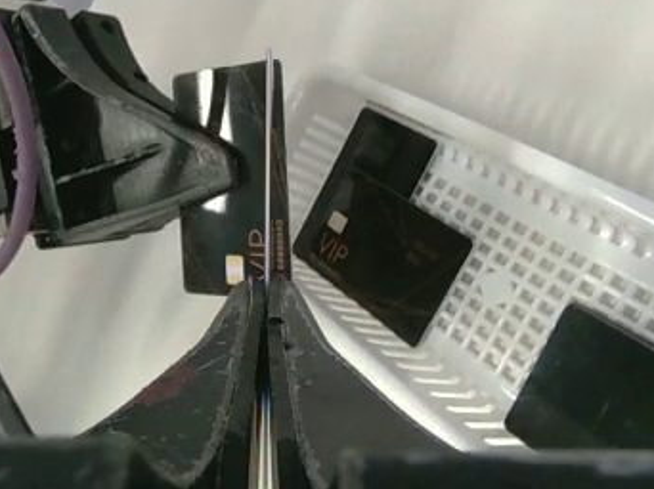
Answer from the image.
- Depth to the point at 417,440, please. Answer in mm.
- I'd estimate 76 millimeters.
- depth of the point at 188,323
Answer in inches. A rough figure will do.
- It's roughly 18 inches from the lens.
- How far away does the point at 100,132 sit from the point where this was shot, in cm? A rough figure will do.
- Estimated at 28 centimeters.
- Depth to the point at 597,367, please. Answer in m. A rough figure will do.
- Approximately 0.27 meters.
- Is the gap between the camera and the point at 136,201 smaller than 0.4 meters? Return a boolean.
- True
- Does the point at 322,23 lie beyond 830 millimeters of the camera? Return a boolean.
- False
